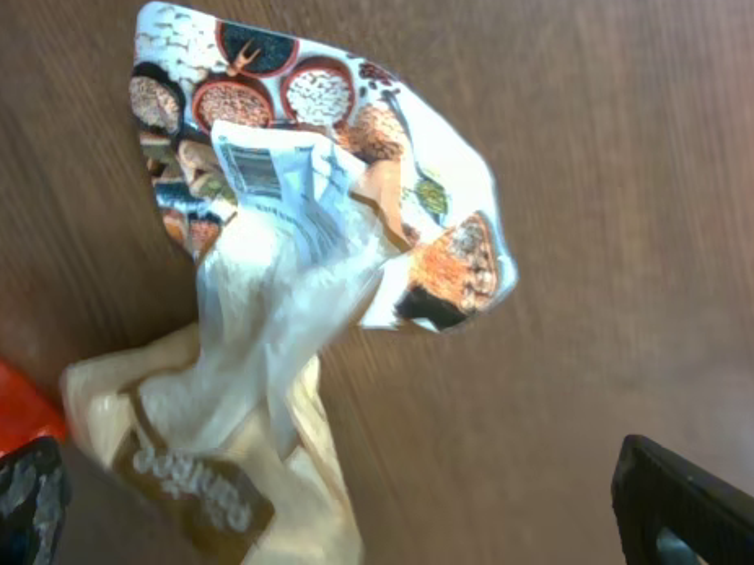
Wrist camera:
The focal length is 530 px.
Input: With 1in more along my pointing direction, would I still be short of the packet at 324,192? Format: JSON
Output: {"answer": true}
